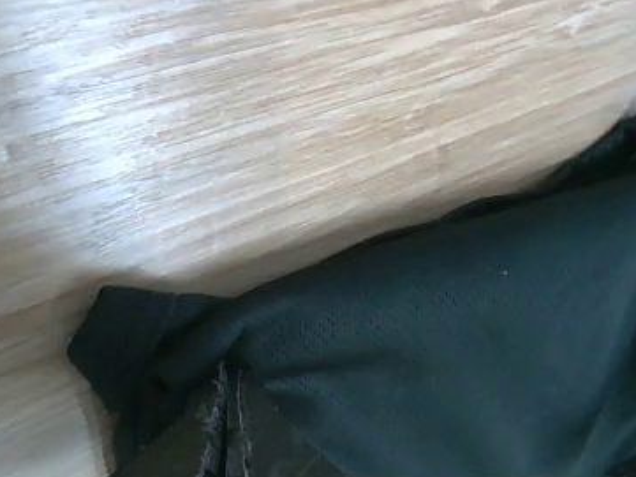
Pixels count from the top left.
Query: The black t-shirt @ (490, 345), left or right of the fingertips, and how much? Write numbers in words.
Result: Three inches to the right
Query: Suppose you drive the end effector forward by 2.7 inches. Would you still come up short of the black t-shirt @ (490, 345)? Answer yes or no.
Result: No
